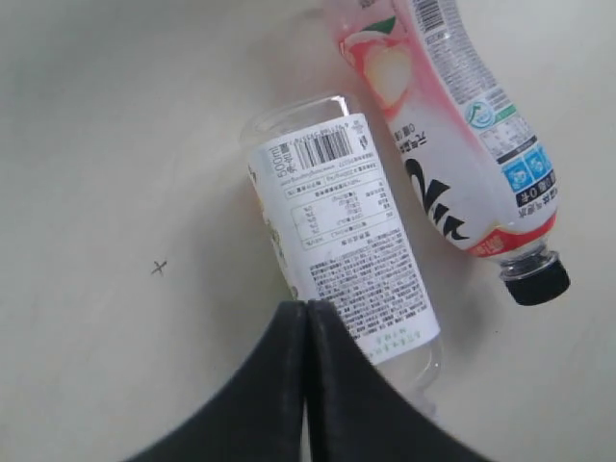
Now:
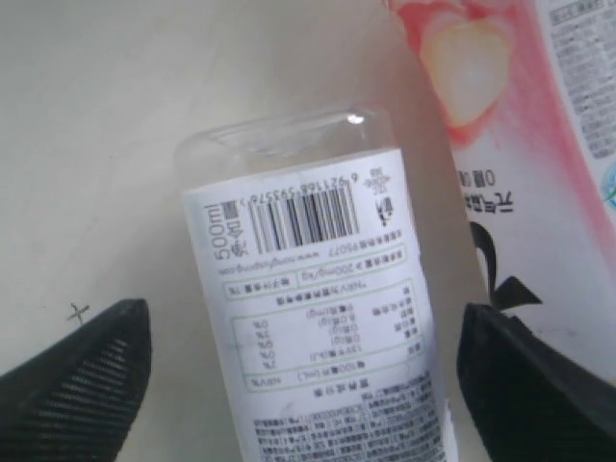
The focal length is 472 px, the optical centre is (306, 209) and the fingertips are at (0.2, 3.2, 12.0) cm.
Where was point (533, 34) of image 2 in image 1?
[419, 49]
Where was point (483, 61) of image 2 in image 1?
[398, 67]
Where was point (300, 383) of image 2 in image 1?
[333, 238]
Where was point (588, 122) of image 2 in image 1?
[452, 88]
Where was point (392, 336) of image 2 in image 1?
[377, 207]
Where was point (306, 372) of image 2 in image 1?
[336, 232]
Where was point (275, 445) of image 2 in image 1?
[324, 278]
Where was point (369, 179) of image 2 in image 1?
[353, 126]
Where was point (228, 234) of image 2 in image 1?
[284, 161]
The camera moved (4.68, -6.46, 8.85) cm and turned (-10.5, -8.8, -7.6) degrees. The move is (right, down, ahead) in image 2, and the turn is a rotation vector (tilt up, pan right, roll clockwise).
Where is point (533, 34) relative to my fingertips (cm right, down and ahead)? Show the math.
In image 1: (419, 49)
Lens distortion: small
Without the rotation = (419, 49) rotated by (10.5, 8.8, 7.6) degrees = (543, -43)
Parallax in y = -43 - 34 = -77 px
Pixels from centre = -43 - 209 = -252 px
Depth = (focal length * move down - pixels from centre * move ahead) / parallax = (472 * (-6.46) - (-252) * 8.85) / (-77) = (-3049.12 - (-2230.2)) / (-77) = -818.92 / (-77) = 10.6 cm
Right of the camera = (x - centre x) * depth / focal length = (533 - 306) * 10.6 / 472 = 5.1 cm
Down from the camera = (y - centre y) * depth / focal length = (34 - 209) * 10.6 / 472 = -3.9 cm
Offset = (right, down, depth) - fingertips = (5.1, -3.9, 10.6) - (0.2, 3.2, 12.0) = (4.9, -7.1, -1.4) cm
Between the fingers? no
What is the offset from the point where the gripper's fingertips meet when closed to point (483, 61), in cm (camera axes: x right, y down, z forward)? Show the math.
In image 1: (398, 67)
Lens distortion: small
Without the rotation = (398, 67) rotated by (10.5, 8.8, 7.6) degrees = (513, -23)
Parallax in y = -23 - 61 = -84 px
Pixels from centre = -23 - 209 = -232 px
Depth = (focal length * move down - pixels from centre * move ahead) / parallax = (472 * (-6.46) - (-232) * 8.85) / (-84) = (-3049.12 - (-2053.2)) / (-84) = -995.92 / (-84) = 11.9 cm
Right of the camera = (x - centre x) * depth / focal length = (483 - 306) * 11.9 / 472 = 4.5 cm
Down from the camera = (y - centre y) * depth / focal length = (61 - 209) * 11.9 / 472 = -3.7 cm
Offset = (right, down, depth) - fingertips = (4.5, -3.7, 11.9) - (0.2, 3.2, 12.0) = (4.3, -6.9, -0.1) cm
Between the fingers? no
